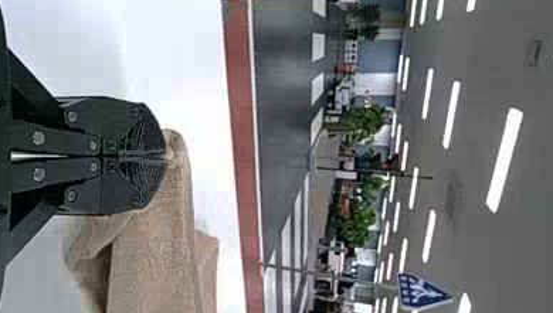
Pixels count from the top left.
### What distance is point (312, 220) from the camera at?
approximately 25.6 feet

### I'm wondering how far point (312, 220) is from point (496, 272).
approximately 14.7 feet

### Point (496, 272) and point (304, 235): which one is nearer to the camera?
point (496, 272)

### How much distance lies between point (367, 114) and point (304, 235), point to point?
approximately 14.9 feet

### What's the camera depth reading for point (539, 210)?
approximately 9.6 feet

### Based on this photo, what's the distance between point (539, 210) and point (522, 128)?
approximately 3.0 feet

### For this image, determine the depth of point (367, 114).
approximately 30.6 feet

